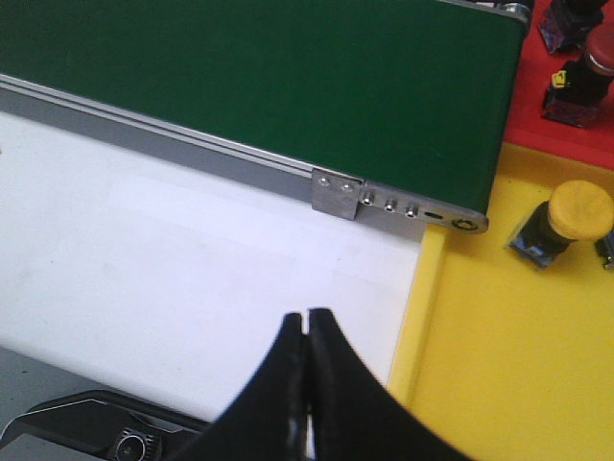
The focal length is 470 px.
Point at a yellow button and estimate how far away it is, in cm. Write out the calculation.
Pixel: (580, 208)
Opposite edges: (579, 240), (583, 180)
Apparent span = sqrt((583 - 579)^2 + (240 - 180)^2) = 60 px
True span ≈ 3.7 cm
Depth = focal length * true span / apparent span = 470 * 3.7 / 60 = 29.0 cm
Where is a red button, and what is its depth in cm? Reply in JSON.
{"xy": [600, 42], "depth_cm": 32.0}
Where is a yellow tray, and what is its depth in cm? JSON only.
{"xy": [504, 367], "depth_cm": 32.3}
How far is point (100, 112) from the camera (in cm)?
32.5
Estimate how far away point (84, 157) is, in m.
0.383
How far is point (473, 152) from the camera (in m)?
0.302
